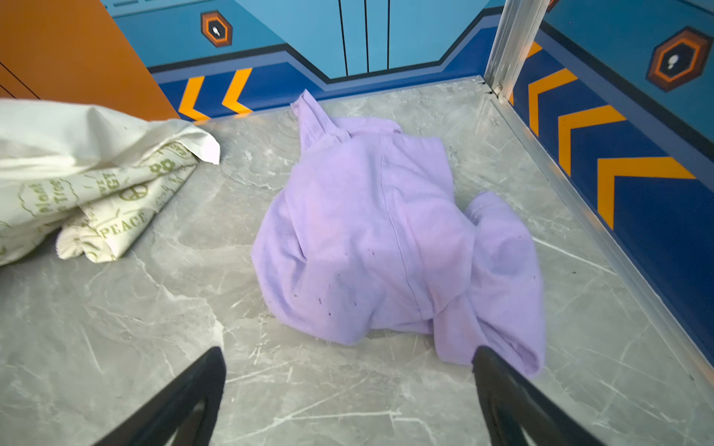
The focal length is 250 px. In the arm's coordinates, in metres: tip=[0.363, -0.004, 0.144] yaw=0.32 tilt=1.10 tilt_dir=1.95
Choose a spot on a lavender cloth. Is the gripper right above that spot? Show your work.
Lavender cloth: at (378, 231)
Going straight down, the gripper lands at: (366, 386)
Offset right in the image ~ 0.018 m
Offset up in the image ~ 0.097 m
Image right, in the arm's axes = (cos(yaw), sin(yaw)) = (cos(0.32), sin(0.32)) = (0.949, 0.315)
Image up, in the arm's axes = (-sin(yaw), cos(yaw)) = (-0.315, 0.949)
Move = offset right * image right + offset up * image up = 0.018 * (0.949, 0.315) + 0.097 * (-0.315, 0.949) = (-0.013, 0.098) m
Goal = tip + move = (0.363, -0.004) + (-0.013, 0.098) = (0.350, 0.094) m
Distance to move = sqrt((-0.013)**2 + 0.098**2) = 0.099 m
Lined up (within 0.02 m)? 0.099 >= 0.02, so no
